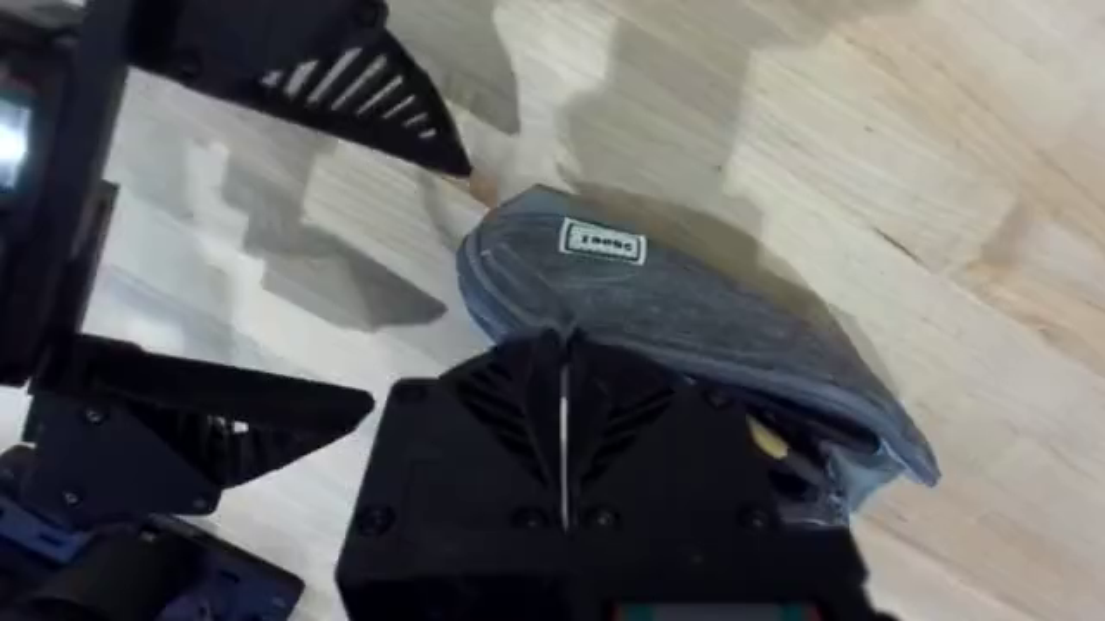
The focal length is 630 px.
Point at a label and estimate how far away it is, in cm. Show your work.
Pixel: (593, 240)
Endpoints: (560, 234), (647, 248)
Size in the image = √((647 - 560)² + (248 - 234)²) = 88 px
True size ≈ 3.8 cm
Depth = focal length × true size / size in the image = 630 × 3.8 / 88 = 27.2 cm
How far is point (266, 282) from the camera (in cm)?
33.9
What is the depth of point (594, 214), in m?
0.298
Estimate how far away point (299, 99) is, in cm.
17.7
